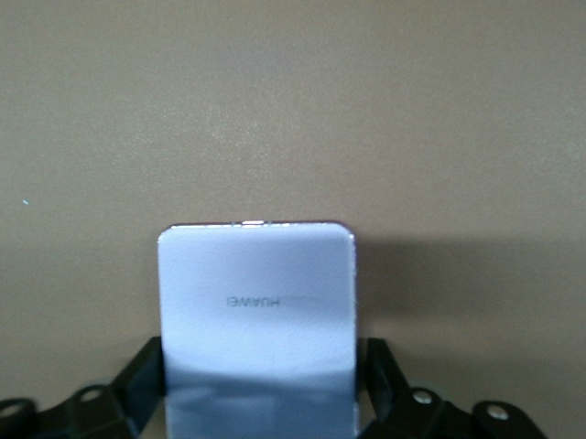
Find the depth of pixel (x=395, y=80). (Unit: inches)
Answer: 5.5 in
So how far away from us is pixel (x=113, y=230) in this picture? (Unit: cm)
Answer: 14.7 cm
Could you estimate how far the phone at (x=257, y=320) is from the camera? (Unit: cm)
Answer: 13.0 cm
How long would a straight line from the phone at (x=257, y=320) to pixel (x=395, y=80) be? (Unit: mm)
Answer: 107 mm
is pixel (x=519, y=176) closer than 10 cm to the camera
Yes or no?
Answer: no
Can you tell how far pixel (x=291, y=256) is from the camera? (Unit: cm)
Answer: 12.9 cm
